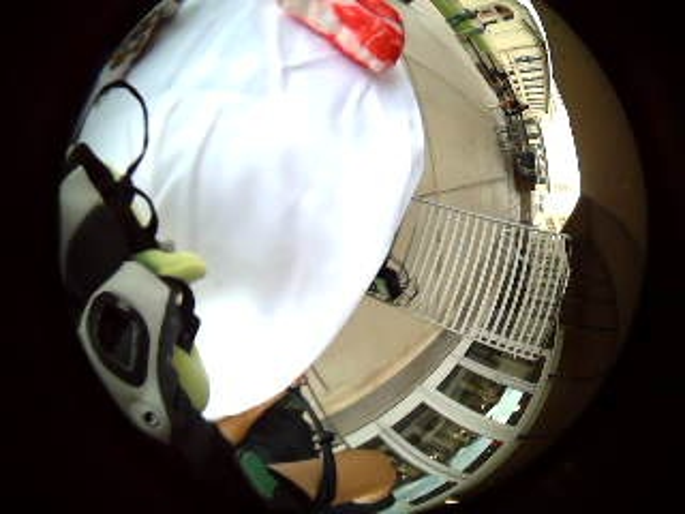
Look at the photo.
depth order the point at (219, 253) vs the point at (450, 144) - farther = the point at (450, 144)
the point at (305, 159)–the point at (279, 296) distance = 4 inches
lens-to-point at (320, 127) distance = 5 inches
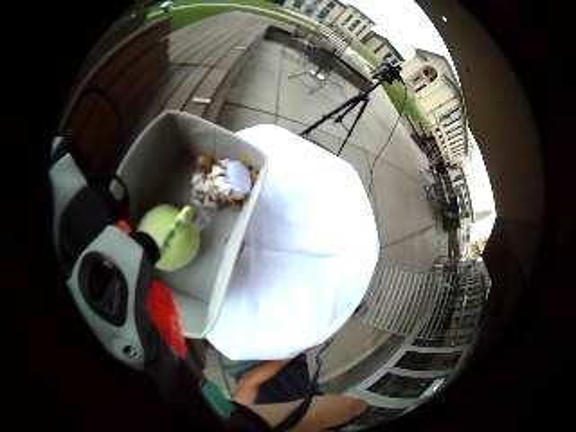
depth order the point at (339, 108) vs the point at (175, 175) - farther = the point at (339, 108)
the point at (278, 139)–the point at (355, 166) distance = 66 inches
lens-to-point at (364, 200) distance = 22 inches
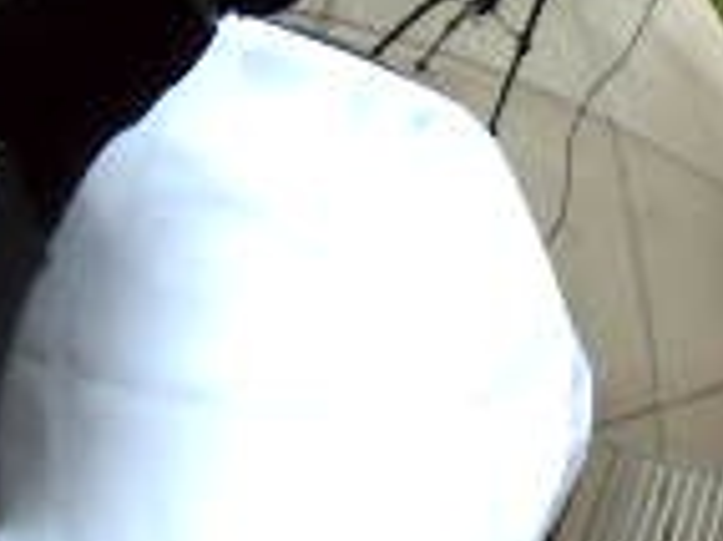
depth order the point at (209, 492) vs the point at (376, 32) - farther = the point at (376, 32)
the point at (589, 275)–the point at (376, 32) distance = 52 inches
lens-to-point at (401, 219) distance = 16 inches
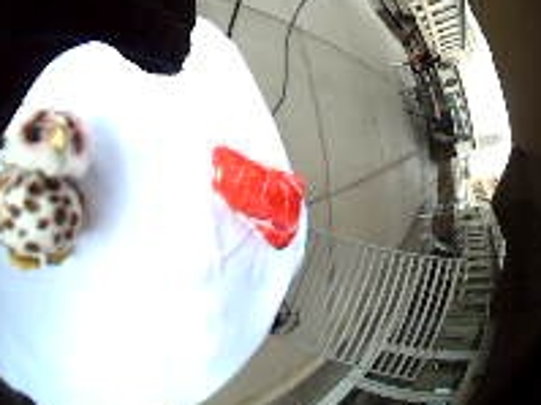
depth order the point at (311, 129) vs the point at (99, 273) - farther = the point at (311, 129)
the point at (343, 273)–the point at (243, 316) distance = 60 inches
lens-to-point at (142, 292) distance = 8 inches
